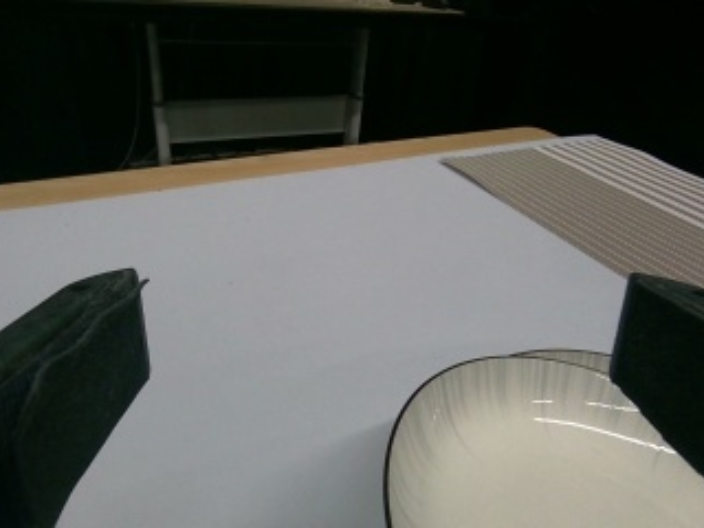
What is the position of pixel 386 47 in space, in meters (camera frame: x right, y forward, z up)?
(0.127, 1.802, 0.817)

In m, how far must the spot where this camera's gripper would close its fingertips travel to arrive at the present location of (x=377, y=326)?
0.19

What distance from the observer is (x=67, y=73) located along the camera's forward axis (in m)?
1.33

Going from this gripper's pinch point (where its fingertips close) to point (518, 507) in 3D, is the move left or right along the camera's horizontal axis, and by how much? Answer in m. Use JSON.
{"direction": "right", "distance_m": 0.066}

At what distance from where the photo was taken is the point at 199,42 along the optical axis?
1498mm

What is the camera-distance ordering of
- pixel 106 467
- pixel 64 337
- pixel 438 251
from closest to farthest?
pixel 64 337 → pixel 106 467 → pixel 438 251

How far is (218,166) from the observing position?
1.695 feet

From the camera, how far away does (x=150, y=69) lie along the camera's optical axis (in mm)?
1492

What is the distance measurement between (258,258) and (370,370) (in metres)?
0.13

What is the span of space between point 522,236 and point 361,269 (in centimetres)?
15.6

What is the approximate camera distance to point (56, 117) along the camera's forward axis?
1388mm

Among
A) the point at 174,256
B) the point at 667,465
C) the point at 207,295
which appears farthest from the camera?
the point at 174,256

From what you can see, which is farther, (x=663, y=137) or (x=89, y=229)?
(x=663, y=137)

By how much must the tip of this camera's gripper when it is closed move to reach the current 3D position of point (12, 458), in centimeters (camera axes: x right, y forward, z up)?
(-4.3, -6.2, -1.4)

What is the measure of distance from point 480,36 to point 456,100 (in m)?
0.21

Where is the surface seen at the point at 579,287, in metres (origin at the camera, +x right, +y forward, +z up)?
(0.170, 0.362, -0.017)

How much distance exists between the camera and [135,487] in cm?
19.8

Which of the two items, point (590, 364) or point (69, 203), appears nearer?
point (590, 364)

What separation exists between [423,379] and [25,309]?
239 mm

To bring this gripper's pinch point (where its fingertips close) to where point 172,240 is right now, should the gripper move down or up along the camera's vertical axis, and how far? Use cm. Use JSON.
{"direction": "up", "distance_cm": 2.5}

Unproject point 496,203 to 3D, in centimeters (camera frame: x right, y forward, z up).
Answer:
(13.9, 46.7, 5.8)

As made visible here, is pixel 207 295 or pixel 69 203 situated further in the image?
pixel 69 203

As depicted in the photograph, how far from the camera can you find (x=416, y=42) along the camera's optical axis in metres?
1.79

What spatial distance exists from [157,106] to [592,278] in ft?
4.97

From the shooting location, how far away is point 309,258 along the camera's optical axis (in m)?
0.36

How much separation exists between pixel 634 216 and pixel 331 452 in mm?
396

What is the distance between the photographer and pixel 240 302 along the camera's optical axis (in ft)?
1.00
